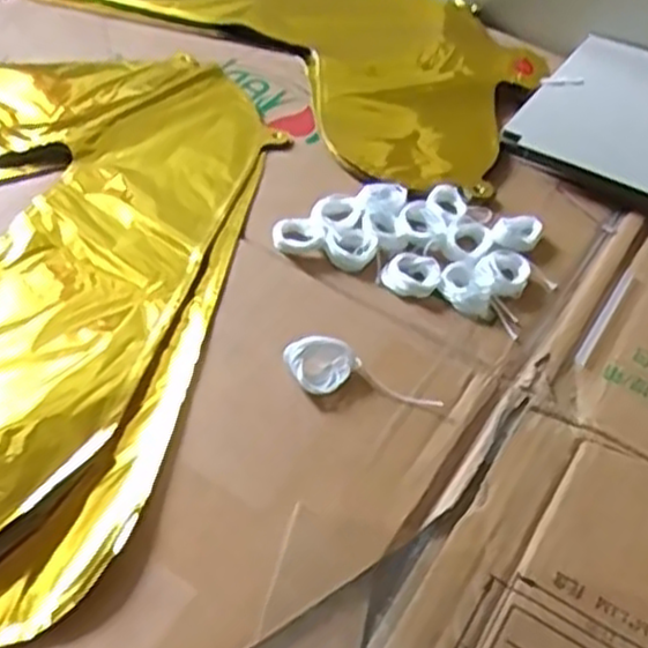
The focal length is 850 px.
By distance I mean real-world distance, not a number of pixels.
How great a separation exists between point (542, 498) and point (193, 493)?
0.499ft

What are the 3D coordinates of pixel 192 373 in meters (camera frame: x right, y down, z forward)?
(-0.063, 0.024, 0.403)

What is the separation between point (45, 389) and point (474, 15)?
1.606 ft

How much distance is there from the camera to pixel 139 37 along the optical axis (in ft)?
2.04

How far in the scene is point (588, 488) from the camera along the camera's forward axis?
1.243ft

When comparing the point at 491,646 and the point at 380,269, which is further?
the point at 380,269

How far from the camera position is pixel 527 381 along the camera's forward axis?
16.57 inches

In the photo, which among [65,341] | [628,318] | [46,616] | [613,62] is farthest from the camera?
[613,62]

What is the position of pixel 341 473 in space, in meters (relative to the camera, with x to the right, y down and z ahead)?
(0.008, 0.066, 0.375)

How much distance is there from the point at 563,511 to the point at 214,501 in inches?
5.93

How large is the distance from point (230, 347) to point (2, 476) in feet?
0.39

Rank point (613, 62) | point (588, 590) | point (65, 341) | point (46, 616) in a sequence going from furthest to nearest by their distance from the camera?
point (613, 62) → point (65, 341) → point (588, 590) → point (46, 616)

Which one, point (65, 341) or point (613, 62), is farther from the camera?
point (613, 62)

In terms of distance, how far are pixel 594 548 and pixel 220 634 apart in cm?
15.9

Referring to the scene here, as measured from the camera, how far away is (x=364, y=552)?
0.35 m

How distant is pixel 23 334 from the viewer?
0.41m

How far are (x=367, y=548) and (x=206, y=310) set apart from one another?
0.15m

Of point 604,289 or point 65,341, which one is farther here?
point 604,289

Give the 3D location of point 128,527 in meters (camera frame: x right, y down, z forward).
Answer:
(-0.078, 0.081, 0.340)

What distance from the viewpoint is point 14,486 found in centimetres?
35.0

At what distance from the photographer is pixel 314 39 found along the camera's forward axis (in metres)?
0.64

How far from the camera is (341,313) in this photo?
43.7cm

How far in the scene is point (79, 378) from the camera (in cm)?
39.2
